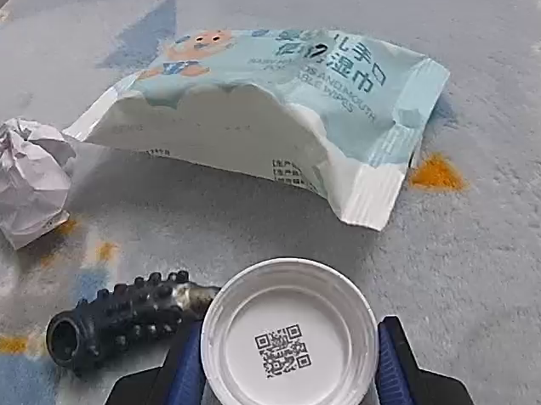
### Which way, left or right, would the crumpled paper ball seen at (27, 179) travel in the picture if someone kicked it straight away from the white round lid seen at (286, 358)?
left

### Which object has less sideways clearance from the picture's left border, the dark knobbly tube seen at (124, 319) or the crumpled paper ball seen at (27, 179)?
the crumpled paper ball

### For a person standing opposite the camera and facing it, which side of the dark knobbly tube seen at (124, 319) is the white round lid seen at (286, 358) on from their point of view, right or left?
left

